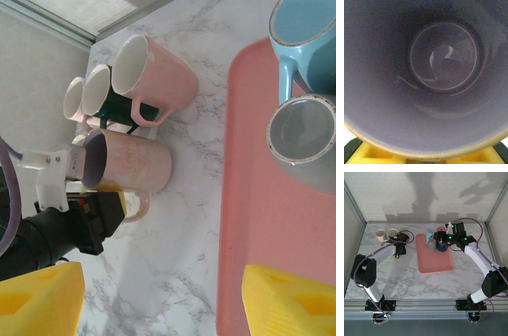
fingertips to the handle seen at [141, 201] along approach axis	30 centimeters
left/right shift for the handle seen at [141, 201]	Left by 3 centimeters
TCP lateral offset to the mug seen at [130, 165]	Left by 4 centimeters
the tray seen at [252, 230] left-right relation to gripper	Right
